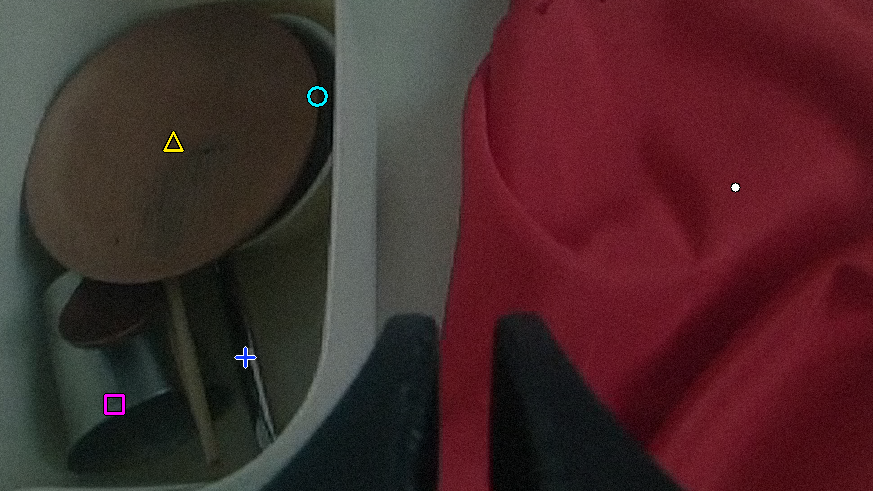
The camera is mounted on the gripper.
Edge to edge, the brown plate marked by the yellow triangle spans 5.9 in.
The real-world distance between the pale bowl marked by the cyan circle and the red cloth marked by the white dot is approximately 8.0 in.
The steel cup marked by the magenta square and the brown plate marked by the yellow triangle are 4.8 in apart.
